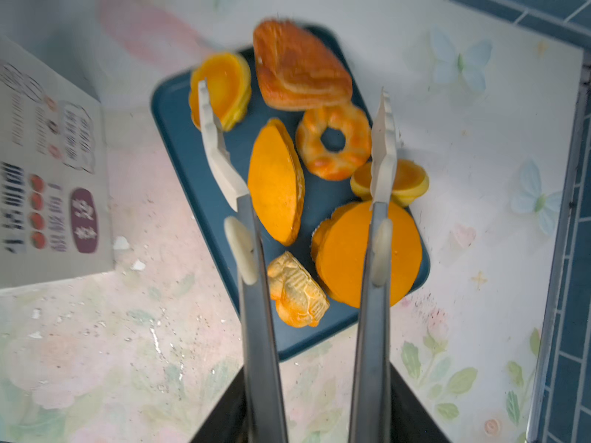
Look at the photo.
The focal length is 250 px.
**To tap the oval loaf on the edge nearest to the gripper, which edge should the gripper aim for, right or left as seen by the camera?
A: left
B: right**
B

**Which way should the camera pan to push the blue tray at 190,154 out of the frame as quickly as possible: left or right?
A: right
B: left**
A

